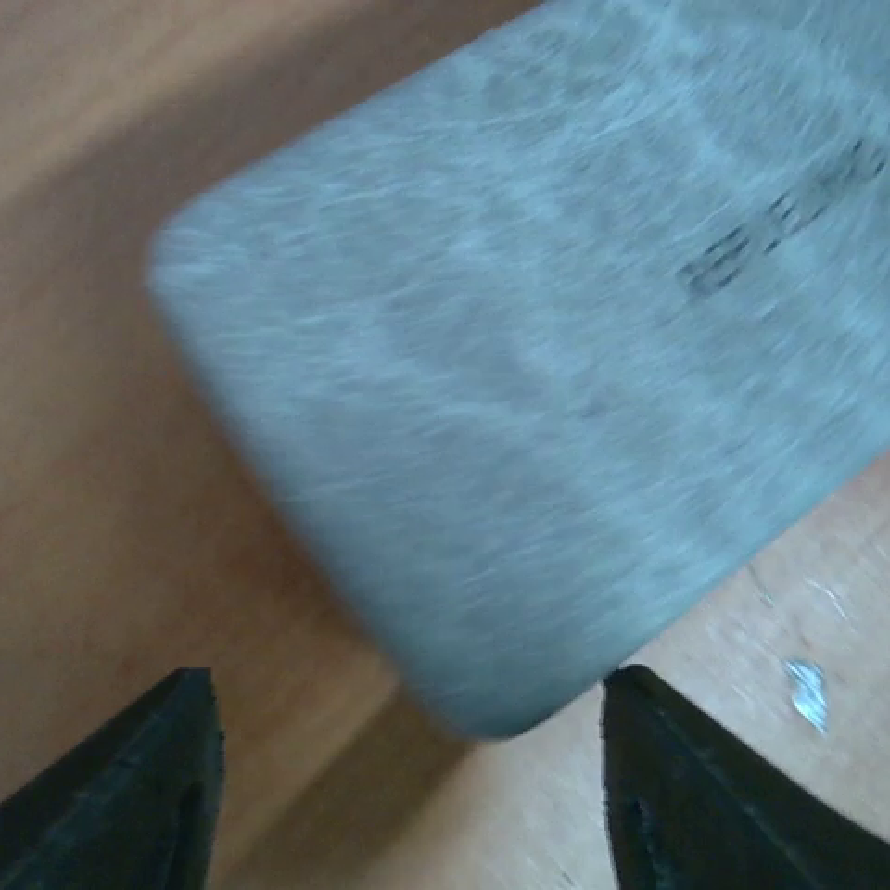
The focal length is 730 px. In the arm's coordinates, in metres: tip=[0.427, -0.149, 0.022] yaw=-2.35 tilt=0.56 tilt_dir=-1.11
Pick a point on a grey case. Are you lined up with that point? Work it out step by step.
Grey case: pixel (546, 332)
Where the gripper would land: (393, 692)
Offset right in the picture ≈ 0.009 m
Offset up in the picture ≈ 0.044 m
Picture right, in the arm's axes = (cos(yaw), sin(yaw)) = (cos(-2.35), sin(-2.35)) = (-0.703, -0.711)
Picture up, in the arm's axes = (-sin(yaw), cos(yaw)) = (0.711, -0.703)
Move = offset right * picture right + offset up * picture up = 0.009 * (-0.703, -0.711) + 0.044 * (0.711, -0.703) = (0.025, -0.037) m
New position = tip + move = (0.427, -0.149) + (0.025, -0.037) = (0.452, -0.186) m
Distance to move = sqrt(0.025^2 + (-0.037)^2) = 0.045 m
Lined up (within 0.02 m)? 0.045 >= 0.02, so no
